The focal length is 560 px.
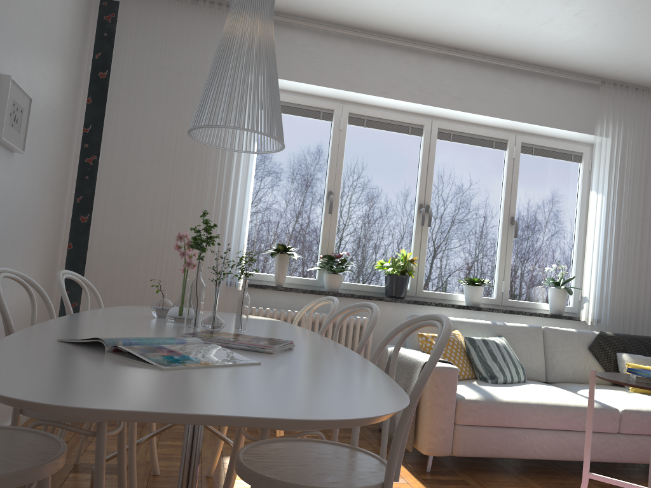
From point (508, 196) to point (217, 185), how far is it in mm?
2427

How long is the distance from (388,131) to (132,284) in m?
2.30

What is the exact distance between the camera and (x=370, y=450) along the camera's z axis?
3.45 metres

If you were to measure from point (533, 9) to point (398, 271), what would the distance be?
198cm

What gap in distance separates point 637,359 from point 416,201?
6.57ft

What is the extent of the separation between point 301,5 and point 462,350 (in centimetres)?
262

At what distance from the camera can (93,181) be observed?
3.84 meters

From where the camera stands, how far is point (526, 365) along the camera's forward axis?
4.01 m

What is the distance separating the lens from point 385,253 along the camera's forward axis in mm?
4521

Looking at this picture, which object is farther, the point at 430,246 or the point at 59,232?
the point at 430,246

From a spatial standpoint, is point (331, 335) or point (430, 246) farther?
point (430, 246)

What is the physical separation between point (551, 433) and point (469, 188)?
215 centimetres

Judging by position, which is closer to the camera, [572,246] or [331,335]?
[331,335]

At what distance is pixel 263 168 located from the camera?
4.34m

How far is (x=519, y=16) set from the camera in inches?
149

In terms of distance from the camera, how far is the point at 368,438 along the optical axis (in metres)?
3.72

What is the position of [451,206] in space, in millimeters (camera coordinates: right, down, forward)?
(1037, -389, 4655)

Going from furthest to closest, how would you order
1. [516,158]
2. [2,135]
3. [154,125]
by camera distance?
1. [516,158]
2. [154,125]
3. [2,135]

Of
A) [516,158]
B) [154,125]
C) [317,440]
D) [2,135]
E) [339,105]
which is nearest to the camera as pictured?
[317,440]

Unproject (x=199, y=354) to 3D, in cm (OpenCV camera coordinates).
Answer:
(-28, 22, 124)

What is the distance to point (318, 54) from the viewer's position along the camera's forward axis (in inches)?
165

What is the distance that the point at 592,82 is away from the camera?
15.1 ft

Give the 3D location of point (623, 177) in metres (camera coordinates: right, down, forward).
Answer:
(2.44, -0.63, 4.62)
